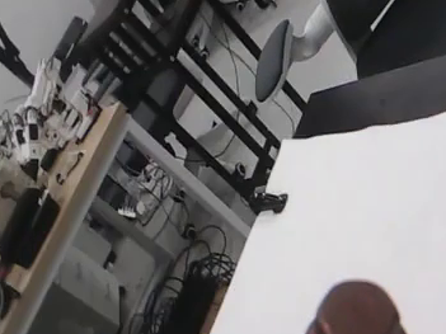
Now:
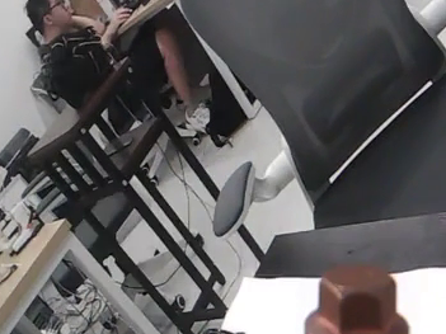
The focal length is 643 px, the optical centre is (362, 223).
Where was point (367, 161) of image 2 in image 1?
[407, 2]
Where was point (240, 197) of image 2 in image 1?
[279, 59]
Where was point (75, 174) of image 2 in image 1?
[126, 56]
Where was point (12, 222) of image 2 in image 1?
[72, 112]
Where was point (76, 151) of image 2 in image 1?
[123, 33]
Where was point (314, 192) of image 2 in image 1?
[356, 42]
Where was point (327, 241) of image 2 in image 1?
[361, 93]
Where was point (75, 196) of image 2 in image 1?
[129, 78]
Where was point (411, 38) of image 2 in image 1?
out of view
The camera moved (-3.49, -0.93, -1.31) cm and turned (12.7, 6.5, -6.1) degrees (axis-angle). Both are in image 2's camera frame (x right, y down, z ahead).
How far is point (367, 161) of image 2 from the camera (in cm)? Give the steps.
Match in image 1: (407, 2)
Lens distortion: small
Without the rotation = (407, 2) rotated by (-12.7, -6.5, 6.1) degrees = (348, 155)
Disparity in x = 348 - 367 = -19 px
Pixels from centre = 348 - 362 = -14 px
Depth = (focal length * move right - pixels from centre * move ahead) / disparity = (643 * (-3.49) - (-14) * (-1.31)) / (-19) = (-2244.07 - 18.34) / (-19) = -2262.41 / (-19) = 119.1 cm
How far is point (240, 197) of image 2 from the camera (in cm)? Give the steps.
Match in image 1: (279, 59)
Lens distortion: small
Without the rotation = (279, 59) rotated by (-12.7, -6.5, 6.1) degrees = (218, 192)
Disparity in x = 218 - 240 = -22 px
Pixels from centre = 218 - 362 = -144 px
Depth = (focal length * move right - pixels from centre * move ahead) / disparity = (643 * (-3.49) - (-144) * (-1.31)) / (-22) = (-2244.07 - 188.64) / (-22) = -2432.71 / (-22) = 110.6 cm
